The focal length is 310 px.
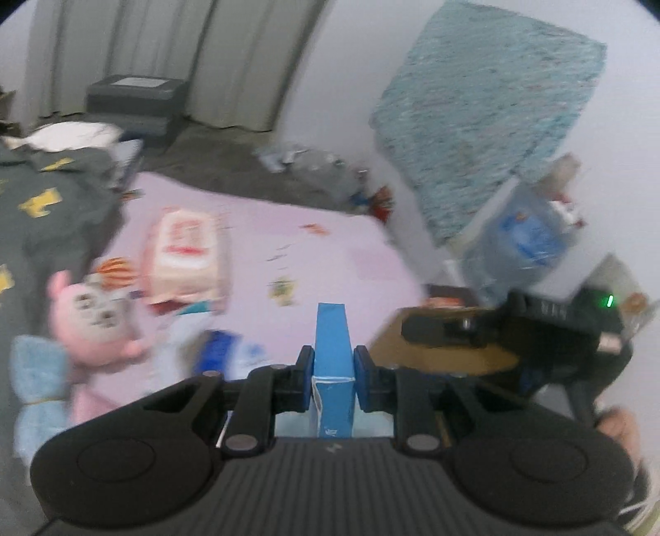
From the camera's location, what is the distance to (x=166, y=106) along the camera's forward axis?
1.255 metres

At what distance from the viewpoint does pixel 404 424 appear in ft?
0.225

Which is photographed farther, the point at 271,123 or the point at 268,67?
the point at 271,123

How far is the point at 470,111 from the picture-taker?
116.3cm

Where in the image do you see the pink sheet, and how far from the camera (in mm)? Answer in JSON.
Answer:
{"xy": [330, 252], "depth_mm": 604}

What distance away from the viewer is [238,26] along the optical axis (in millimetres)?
1454

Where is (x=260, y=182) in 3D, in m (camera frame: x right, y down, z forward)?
(-0.402, -0.529, 1.609)

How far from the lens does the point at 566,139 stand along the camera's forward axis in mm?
766

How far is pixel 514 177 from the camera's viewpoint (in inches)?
39.01

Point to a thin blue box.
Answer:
(332, 363)

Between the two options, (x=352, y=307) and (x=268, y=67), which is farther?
(x=268, y=67)

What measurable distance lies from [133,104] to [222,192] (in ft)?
2.514

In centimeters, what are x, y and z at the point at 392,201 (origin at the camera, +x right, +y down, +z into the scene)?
(33.5, -43.9, 169.5)

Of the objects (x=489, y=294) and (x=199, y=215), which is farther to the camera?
(x=489, y=294)

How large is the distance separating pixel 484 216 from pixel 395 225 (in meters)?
0.600

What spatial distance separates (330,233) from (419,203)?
990 millimetres

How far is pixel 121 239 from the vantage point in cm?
39.5

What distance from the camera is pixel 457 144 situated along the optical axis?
124.5 centimetres

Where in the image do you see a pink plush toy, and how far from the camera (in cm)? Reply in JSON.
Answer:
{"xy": [93, 322], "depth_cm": 23.6}

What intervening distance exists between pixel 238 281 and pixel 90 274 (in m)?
0.231
